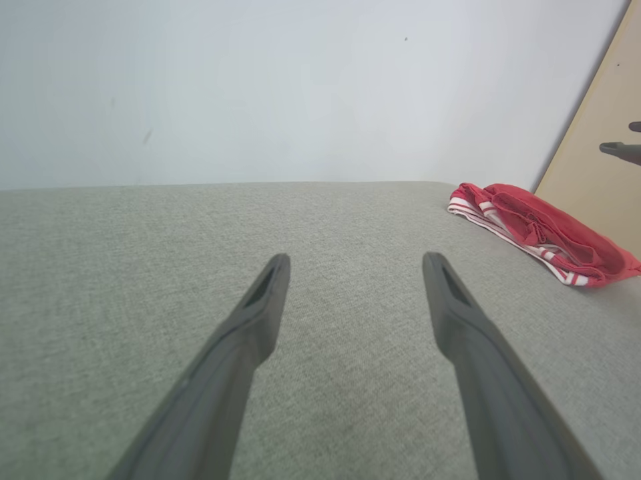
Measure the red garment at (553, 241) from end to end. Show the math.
Actual span ≈ 18.2 cm
Edges: (460, 185), (618, 280)
Span in the image = √((618 - 460)² + (280 - 185)²) = 184 px
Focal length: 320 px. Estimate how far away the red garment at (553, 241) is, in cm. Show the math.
Depth = focal length × actual span / span in the image = 320 × 18.2 / 184 = 31.7 cm
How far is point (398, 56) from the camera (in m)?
0.555
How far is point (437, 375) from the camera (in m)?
0.151
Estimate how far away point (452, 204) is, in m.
0.375
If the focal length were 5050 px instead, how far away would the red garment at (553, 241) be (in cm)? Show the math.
Depth = focal length × actual span / span in the image = 5050 × 18.2 / 184 = 499.5 cm
